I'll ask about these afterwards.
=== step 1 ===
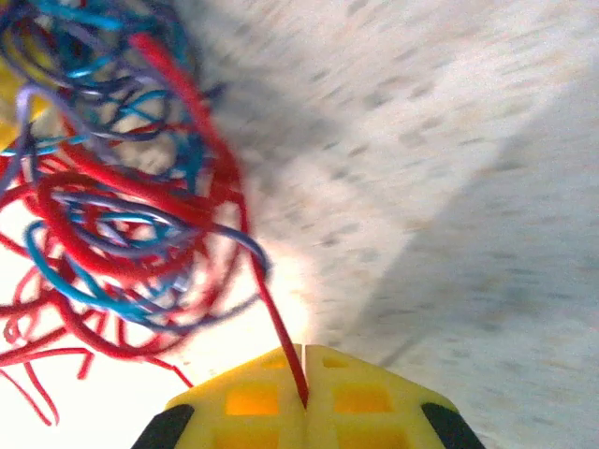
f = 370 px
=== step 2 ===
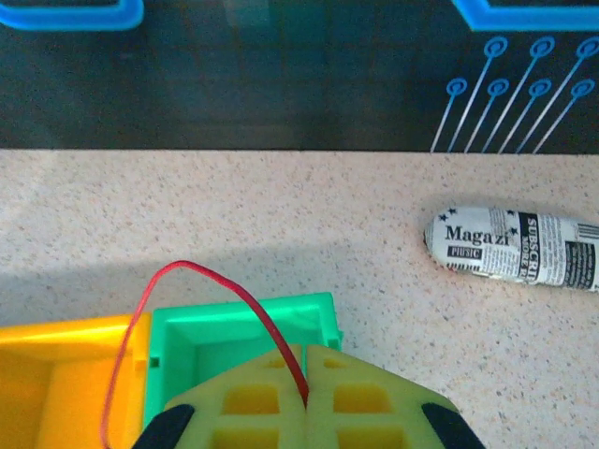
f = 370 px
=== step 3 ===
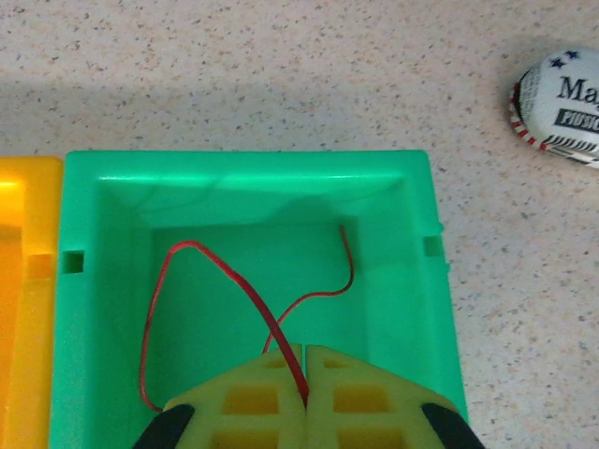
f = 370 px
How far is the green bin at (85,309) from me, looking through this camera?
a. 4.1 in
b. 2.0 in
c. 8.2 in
a
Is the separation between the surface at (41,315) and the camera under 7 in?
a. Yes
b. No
a
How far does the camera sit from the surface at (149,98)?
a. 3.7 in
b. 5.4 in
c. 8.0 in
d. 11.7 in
c
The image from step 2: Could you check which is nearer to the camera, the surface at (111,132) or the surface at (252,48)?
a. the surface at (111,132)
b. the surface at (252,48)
b
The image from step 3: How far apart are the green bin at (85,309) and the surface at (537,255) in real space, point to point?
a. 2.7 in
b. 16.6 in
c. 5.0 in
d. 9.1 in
d
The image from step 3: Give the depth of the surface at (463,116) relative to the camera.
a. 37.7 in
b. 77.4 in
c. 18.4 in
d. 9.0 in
d
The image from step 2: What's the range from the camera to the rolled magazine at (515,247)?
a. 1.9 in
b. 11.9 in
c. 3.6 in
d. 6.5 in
b
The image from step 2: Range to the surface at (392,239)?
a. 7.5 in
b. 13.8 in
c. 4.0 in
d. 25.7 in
b
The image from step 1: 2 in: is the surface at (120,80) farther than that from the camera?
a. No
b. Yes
b
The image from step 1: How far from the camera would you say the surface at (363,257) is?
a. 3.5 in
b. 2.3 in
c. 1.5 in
a
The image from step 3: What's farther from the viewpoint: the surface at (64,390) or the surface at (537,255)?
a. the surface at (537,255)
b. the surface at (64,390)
a
